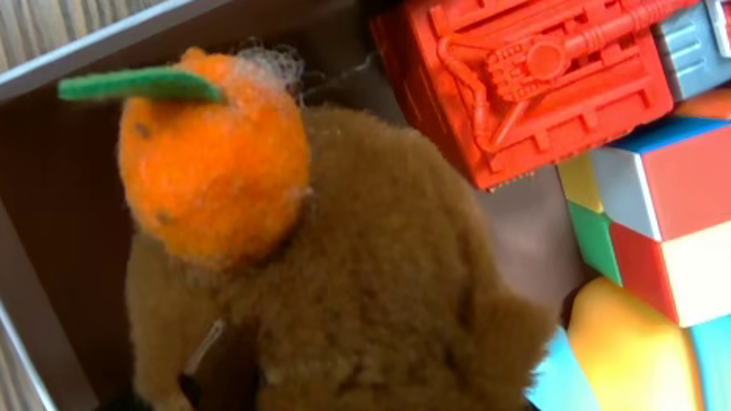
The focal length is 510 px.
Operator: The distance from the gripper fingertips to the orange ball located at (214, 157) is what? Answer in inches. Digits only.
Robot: 1.8
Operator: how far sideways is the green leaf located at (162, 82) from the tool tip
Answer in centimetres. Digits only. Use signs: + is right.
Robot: -2.1
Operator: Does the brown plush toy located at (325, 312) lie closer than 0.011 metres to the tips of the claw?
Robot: No
